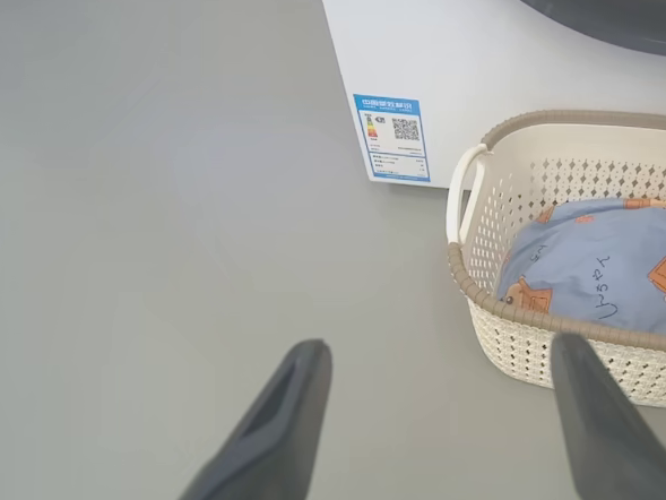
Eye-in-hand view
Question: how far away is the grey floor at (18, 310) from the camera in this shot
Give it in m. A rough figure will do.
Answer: 0.64

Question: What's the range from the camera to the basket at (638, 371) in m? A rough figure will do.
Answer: 0.35

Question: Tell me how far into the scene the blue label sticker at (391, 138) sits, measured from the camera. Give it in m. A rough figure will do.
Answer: 0.56

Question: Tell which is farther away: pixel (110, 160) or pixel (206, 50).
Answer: pixel (206, 50)

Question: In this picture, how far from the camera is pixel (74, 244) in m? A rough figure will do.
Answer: 0.68

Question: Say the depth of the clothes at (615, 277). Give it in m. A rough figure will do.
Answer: 0.41

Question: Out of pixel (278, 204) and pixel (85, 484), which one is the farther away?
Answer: pixel (278, 204)

